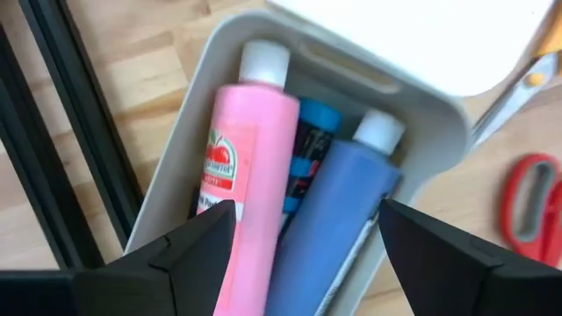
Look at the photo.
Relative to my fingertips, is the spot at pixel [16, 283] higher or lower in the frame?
Lower
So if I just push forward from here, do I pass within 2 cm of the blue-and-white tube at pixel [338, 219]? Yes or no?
No
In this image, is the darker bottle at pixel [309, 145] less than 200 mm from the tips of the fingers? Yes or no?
Yes
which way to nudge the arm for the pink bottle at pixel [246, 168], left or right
Left
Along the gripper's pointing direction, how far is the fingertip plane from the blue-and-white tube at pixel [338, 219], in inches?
2.1 in
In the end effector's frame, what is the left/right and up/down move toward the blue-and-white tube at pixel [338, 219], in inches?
Right by 0.9 in; down by 1.5 in
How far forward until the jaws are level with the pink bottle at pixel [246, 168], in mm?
39 mm
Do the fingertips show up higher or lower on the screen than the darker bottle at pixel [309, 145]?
Lower
